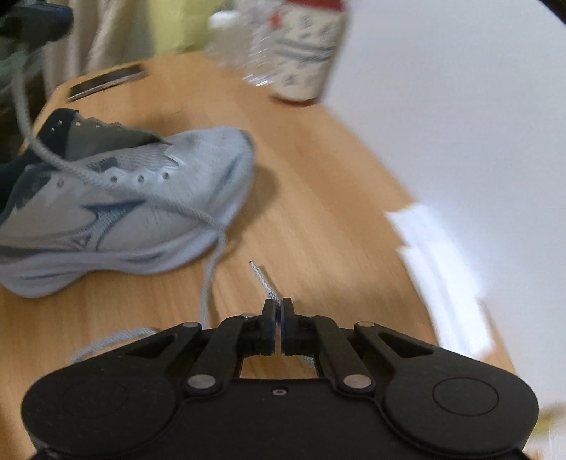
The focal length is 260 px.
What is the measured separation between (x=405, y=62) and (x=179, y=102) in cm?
34.0

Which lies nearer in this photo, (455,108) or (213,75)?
(455,108)

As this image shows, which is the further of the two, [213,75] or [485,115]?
[213,75]

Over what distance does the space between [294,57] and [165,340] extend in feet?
1.235

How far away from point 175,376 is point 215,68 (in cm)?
58.5

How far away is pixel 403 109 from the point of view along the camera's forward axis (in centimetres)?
27.1

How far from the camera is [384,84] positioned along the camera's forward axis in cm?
28.0

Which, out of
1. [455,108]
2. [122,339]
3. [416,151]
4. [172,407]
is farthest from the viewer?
[416,151]

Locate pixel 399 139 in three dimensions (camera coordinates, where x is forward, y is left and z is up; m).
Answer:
(0.297, -0.150, 0.136)

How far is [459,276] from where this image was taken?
0.795 feet

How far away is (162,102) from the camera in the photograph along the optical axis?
0.357 metres

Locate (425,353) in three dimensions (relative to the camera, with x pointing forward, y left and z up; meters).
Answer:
(0.067, -0.044, -0.033)

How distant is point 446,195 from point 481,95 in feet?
0.412

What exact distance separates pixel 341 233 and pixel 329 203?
4.0 cm

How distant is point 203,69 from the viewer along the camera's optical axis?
1.475 feet

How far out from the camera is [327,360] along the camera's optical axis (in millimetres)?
69

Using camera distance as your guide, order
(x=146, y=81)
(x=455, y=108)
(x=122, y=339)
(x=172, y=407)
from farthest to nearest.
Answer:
(x=146, y=81)
(x=455, y=108)
(x=122, y=339)
(x=172, y=407)

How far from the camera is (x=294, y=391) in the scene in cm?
5.4

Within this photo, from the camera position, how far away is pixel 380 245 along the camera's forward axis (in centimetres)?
26.2

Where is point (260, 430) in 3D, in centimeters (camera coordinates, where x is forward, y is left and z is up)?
(4.1, 0.4, -3.5)

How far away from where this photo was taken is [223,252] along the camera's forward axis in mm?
226

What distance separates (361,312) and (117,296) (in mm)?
209
